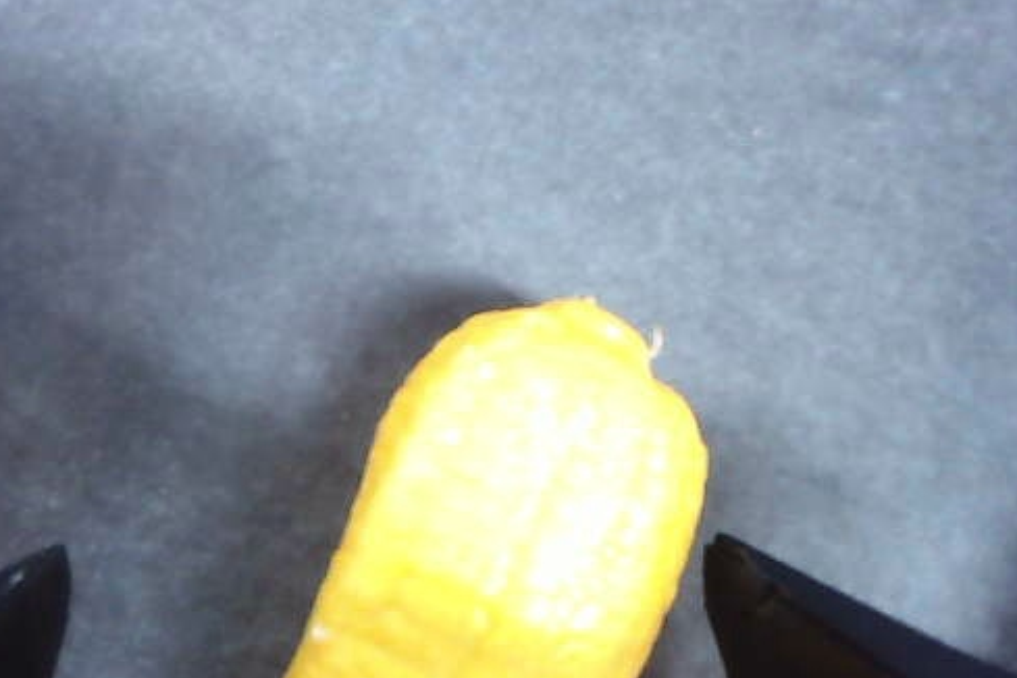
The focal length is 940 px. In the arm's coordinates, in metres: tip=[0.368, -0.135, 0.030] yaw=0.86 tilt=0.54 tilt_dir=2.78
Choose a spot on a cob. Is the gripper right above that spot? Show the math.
Cob: at (489, 589)
Spot straight below the gripper: (389, 571)
Gap right in the image ≈ 0.016 m
Gap up in the image ≈ -0.001 m
Image right, in the arm's axes = (cos(yaw), sin(yaw)) = (cos(0.86), sin(0.86)) = (0.652, 0.758)
Image up, in the arm's axes = (-sin(yaw), cos(yaw)) = (-0.758, 0.652)
Move = gap right × image right + gap up × image up = 0.016 × (0.652, 0.758) + (-0.001) × (-0.758, 0.652) = (0.011, 0.011) m
New position = tip + move = (0.368, -0.135) + (0.011, 0.011) = (0.379, -0.124) m
Distance to move = √(0.011² + 0.011²) = 0.016 m
Lined up (within 0.02 m)? 0.016 < 0.02, so yes
